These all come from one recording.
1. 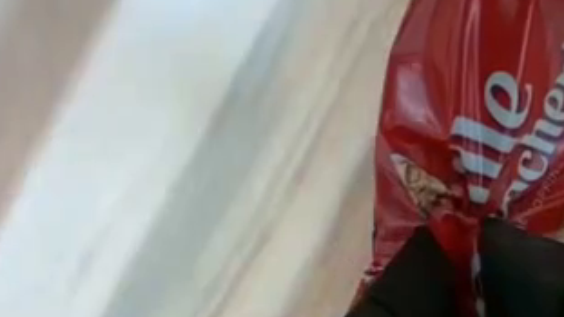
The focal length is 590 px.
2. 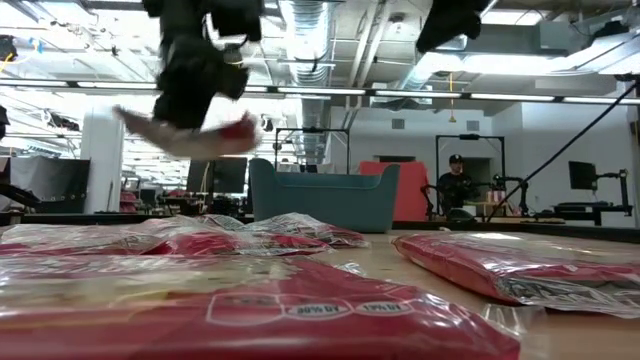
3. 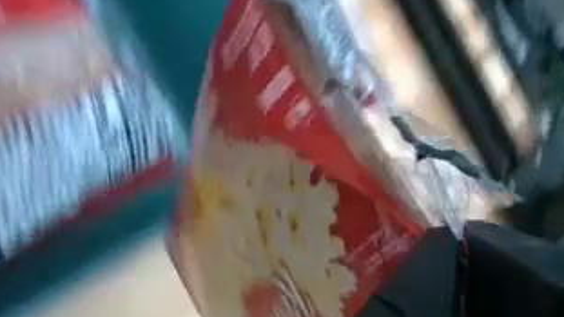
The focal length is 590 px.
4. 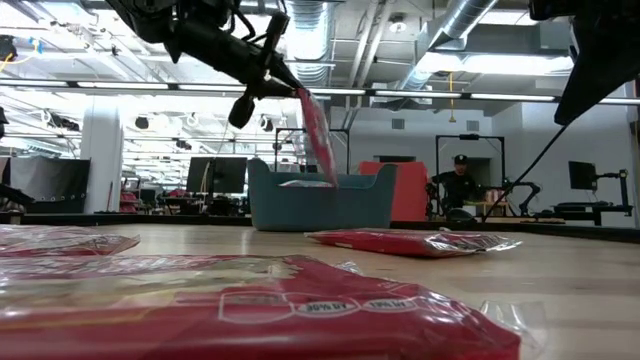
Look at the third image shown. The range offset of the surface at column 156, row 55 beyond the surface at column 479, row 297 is 0.286 m.
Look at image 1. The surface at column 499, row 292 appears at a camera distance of 0.069 m.
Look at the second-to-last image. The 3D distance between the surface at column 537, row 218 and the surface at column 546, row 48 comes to 2.166 m.
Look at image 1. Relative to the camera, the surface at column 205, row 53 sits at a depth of 0.205 m.
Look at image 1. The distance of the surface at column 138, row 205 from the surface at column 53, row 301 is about 0.045 m.
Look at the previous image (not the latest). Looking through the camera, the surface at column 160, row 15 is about 0.353 m away.
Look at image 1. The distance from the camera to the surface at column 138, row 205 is 0.216 m.
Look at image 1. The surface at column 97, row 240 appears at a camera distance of 0.218 m.
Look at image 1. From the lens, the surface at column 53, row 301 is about 0.223 m away.
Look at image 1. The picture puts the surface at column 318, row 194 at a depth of 0.214 m.
